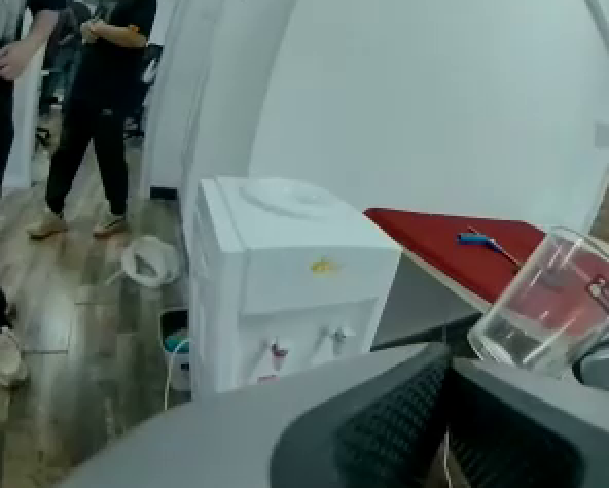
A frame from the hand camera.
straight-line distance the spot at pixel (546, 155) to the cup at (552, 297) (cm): 173.0
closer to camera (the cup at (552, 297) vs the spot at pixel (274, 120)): cup at (552, 297)
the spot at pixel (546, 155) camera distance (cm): 130.6
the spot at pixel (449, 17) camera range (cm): 77.2
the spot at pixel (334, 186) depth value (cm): 92.5
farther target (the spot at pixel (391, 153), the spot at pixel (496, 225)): spot at pixel (496, 225)
